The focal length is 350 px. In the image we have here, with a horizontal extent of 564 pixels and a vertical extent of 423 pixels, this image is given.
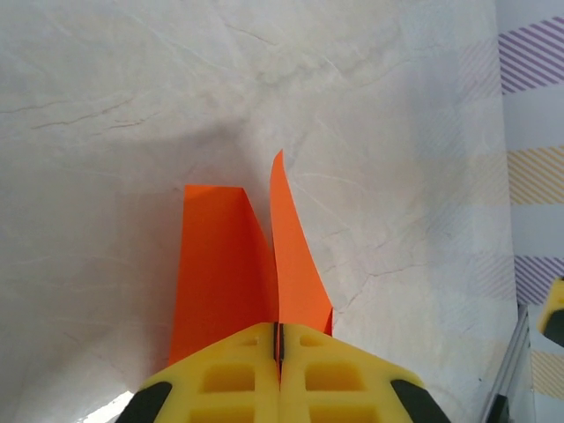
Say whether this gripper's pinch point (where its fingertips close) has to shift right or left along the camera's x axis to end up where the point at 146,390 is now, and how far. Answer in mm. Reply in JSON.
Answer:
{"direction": "left", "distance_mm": 24}

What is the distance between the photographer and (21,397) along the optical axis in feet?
0.280

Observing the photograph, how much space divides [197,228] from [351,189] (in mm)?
101

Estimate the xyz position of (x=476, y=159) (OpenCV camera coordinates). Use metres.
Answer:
(0.217, -0.058, 0.374)

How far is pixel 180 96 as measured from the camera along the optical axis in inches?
4.63

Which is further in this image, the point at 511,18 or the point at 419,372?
the point at 511,18

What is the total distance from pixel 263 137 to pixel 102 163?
6.6 cm

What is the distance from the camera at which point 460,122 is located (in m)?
0.334

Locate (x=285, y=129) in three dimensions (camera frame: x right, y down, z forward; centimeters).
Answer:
(0.4, -3.7, 15.5)

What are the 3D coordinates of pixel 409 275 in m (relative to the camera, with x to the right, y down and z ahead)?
(0.095, 0.045, 0.247)

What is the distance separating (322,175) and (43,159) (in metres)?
0.119

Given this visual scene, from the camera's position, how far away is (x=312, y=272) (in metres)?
0.164

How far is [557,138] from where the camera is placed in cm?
50.4

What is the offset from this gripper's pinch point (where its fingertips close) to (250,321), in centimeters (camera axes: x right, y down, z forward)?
(-1.1, 0.6, 3.9)

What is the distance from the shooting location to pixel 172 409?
0.055 meters

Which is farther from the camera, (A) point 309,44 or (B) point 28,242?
(A) point 309,44

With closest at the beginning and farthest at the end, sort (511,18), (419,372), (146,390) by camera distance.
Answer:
(146,390) < (419,372) < (511,18)

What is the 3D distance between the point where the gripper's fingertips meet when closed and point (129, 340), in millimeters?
47

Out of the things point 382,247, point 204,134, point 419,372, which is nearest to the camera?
point 204,134

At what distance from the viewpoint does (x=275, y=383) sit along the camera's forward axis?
2.44 inches

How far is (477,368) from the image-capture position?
369 millimetres

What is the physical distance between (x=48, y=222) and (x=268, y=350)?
0.066 m

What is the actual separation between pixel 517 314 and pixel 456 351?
1.007 feet

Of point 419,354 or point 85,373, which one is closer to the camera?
point 85,373

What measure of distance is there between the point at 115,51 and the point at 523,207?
637 mm

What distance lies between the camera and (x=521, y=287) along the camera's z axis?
1.919ft

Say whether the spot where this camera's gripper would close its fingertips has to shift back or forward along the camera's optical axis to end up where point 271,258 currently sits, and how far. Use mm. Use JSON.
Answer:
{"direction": "forward", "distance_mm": 45}
